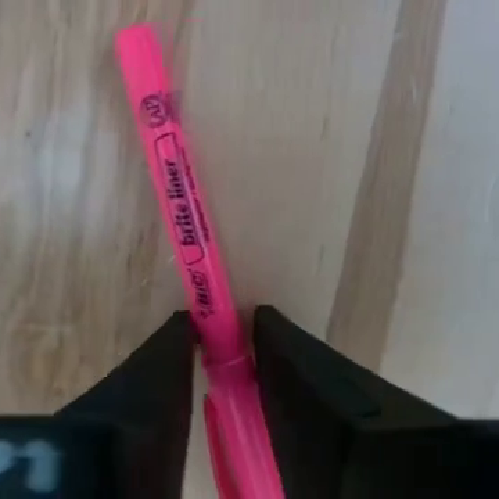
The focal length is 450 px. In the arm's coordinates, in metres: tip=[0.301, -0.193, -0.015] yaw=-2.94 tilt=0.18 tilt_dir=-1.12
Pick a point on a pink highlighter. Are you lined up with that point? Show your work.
Pink highlighter: at (180, 236)
Where the gripper would land: (229, 332)
Gap right in the image ≈ -0.010 m
Gap up in the image ≈ 0.027 m
Image right, in the arm's axes = (cos(yaw), sin(yaw)) = (cos(-2.94), sin(-2.94)) = (-0.980, -0.200)
Image up, in the arm's axes = (-sin(yaw), cos(yaw)) = (0.200, -0.980)
Move = gap right × image right + gap up × image up = -0.010 × (-0.980, -0.200) + 0.027 × (0.200, -0.980) = (0.015, -0.024) m
New position = tip + move = (0.301, -0.193) + (0.015, -0.024) = (0.316, -0.217) m
Distance to move = √(0.015² + (-0.024)²) = 0.028 m
Lined up (within 0.02 m)? 0.028 ≥ 0.02, so no
